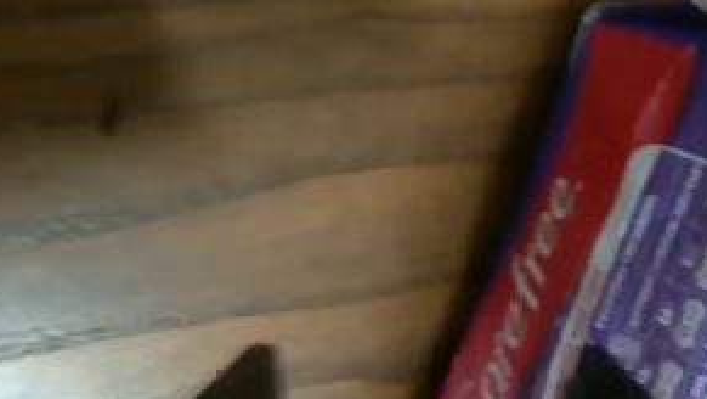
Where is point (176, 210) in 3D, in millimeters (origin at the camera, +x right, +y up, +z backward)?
(-27, -1, -126)

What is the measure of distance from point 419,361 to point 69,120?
0.270 feet

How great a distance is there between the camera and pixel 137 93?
0.117 metres

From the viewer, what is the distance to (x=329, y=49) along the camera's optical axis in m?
0.130

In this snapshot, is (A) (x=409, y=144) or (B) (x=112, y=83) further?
(A) (x=409, y=144)

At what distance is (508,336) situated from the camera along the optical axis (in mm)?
143

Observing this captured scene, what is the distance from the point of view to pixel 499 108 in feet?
0.493

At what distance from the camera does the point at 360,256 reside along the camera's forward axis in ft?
0.478

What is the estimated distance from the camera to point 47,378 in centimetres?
12.5

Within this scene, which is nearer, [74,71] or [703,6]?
[74,71]

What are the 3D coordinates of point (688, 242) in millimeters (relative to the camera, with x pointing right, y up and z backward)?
(52, -7, -120)

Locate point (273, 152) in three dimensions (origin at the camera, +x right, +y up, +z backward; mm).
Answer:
(-13, 8, -131)

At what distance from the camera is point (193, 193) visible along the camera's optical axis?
0.415ft

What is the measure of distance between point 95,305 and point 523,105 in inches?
3.33

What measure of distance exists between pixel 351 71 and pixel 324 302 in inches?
1.64

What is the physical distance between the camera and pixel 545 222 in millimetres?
141

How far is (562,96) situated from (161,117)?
73 millimetres

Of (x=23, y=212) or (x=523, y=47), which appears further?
(x=523, y=47)

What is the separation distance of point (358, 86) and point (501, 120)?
3.3 centimetres

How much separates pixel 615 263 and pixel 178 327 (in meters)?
0.072

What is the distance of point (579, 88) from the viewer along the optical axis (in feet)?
0.461
